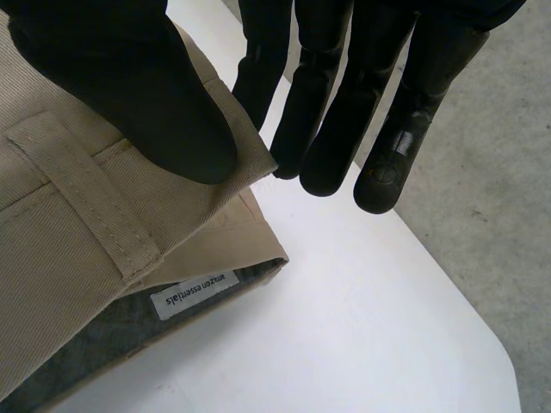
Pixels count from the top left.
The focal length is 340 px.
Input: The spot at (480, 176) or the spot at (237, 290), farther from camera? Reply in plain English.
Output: The spot at (480, 176) is more distant.
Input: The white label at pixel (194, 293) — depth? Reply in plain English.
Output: I'd estimate 23.0 cm.
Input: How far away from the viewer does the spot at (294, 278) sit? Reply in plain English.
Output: 31.0 cm from the camera.
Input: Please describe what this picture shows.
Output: A black robotic hand is positioned over a beige garment with a belt loop and a brand label, which lies on a white surface above a grey floor.
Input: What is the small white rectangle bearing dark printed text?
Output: A clothing brand label.
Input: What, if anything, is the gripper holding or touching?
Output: The thumb of the gripper appears to be touching the beige garment.
